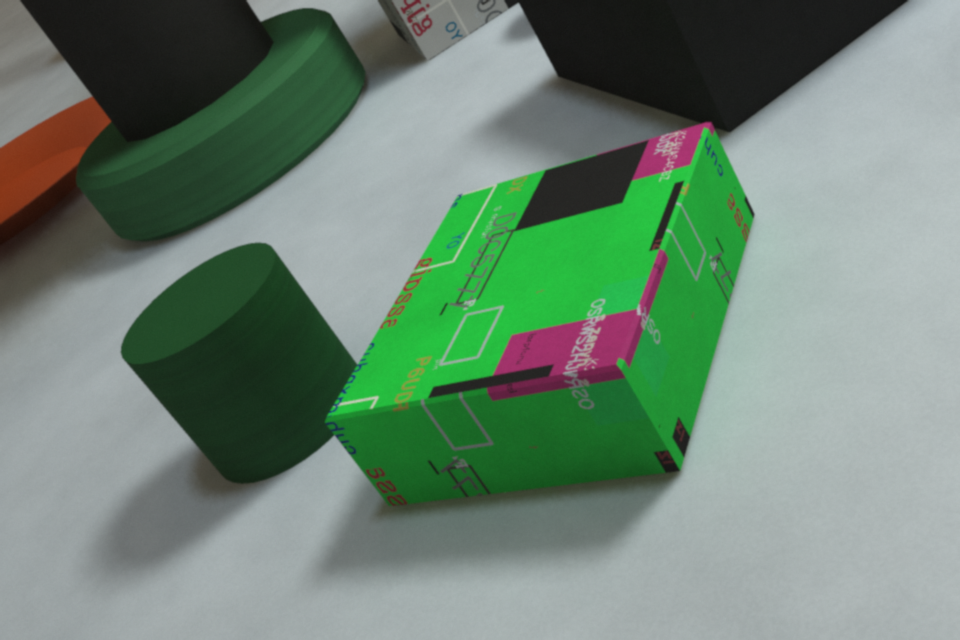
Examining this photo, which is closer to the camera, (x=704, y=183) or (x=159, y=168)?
(x=704, y=183)

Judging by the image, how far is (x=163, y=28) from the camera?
480 mm

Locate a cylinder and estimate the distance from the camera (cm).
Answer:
(242,362), 29.2 cm

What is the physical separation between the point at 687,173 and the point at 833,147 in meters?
0.055

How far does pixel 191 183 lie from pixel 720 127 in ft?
0.773

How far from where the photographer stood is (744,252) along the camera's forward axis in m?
0.280

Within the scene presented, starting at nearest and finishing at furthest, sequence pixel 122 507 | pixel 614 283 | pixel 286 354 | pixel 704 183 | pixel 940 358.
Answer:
pixel 940 358 → pixel 614 283 → pixel 704 183 → pixel 286 354 → pixel 122 507

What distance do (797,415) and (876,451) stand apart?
0.066 feet

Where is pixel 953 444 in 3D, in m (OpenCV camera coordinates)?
(0.079, 0.021, 0.203)

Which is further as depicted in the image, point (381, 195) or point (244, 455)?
point (381, 195)

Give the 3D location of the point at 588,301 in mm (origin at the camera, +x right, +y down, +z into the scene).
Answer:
(22, -4, 241)

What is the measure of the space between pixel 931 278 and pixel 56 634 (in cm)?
22.2

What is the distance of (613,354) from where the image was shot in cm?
22.2

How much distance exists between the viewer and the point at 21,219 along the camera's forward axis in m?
0.629

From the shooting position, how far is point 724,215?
0.272m

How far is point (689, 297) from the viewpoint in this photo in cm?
24.9

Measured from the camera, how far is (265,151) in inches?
19.00

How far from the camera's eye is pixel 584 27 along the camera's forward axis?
0.370m
